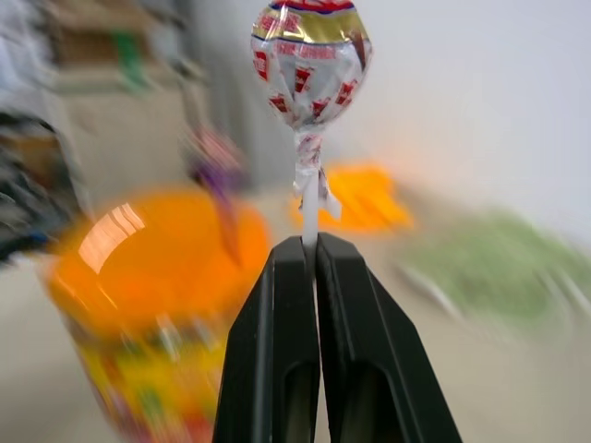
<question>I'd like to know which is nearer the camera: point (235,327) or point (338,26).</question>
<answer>Should be point (235,327).</answer>
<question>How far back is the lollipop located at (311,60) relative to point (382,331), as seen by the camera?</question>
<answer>Something like 3.6cm.</answer>
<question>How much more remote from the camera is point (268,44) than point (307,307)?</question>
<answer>About 3.5cm.</answer>
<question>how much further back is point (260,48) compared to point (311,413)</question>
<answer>It's 4.1cm deeper.</answer>
